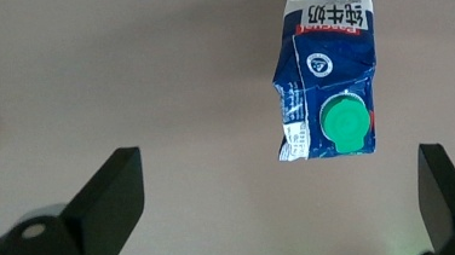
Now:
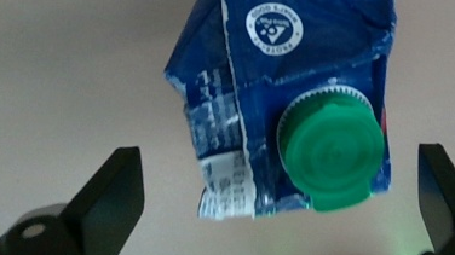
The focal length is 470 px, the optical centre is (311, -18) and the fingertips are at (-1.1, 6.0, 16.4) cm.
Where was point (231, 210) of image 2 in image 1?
[297, 153]
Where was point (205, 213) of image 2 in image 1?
[283, 156]
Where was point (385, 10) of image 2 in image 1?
[370, 57]
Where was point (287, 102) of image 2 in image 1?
[325, 99]
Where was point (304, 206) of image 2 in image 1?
[331, 154]
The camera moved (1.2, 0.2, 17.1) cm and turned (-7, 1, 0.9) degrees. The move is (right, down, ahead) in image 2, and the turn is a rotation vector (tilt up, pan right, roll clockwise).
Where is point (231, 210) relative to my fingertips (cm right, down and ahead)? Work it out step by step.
In image 1: (297, 153)
Lens distortion: small
With the camera's turn undone = (297, 153) rotated by (7, -1, -0.9) degrees = (292, 91)
Parallax in y = 91 - 210 = -119 px
Pixels from centre = 91 - (-18) = 109 px
Depth = (focal length * move down - pixels from centre * move ahead) / parallax = (470 * 0.2 - 109 * 17.1) / (-119) = (94 - 1863.9) / (-119) = -1769.9 / (-119) = 14.9 cm
Right of the camera = (x - centre x) * depth / focal length = (231 - 311) * 14.9 / 470 = -2.5 cm
Down from the camera = (y - centre y) * depth / focal length = (210 - (-18)) * 14.9 / 470 = 7.2 cm
From the fingertips = (right, down, depth) - fingertips = (-2.5, 7.2, 14.9) - (-1.1, 6.0, 16.4) = (-1.4, 1.2, -1.5) cm
Between the fingers? maybe
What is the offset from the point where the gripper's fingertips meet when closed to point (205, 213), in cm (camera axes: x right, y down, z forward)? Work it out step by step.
In image 1: (283, 156)
Lens distortion: small
With the camera's turn undone = (283, 156) rotated by (7, -1, -0.9) degrees = (278, 94)
Parallax in y = 94 - 213 = -119 px
Pixels from centre = 94 - (-18) = 112 px
Depth = (focal length * move down - pixels from centre * move ahead) / parallax = (470 * 0.2 - 112 * 17.1) / (-119) = (94 - 1915.2) / (-119) = -1821.2 / (-119) = 15.3 cm
Right of the camera = (x - centre x) * depth / focal length = (205 - 311) * 15.3 / 470 = -3.5 cm
Down from the camera = (y - centre y) * depth / focal length = (213 - (-18)) * 15.3 / 470 = 7.5 cm
From the fingertips = (right, down, depth) - fingertips = (-3.5, 7.5, 15.3) - (-1.1, 6.0, 16.4) = (-2.4, 1.5, -1.1) cm
Between the fingers? maybe
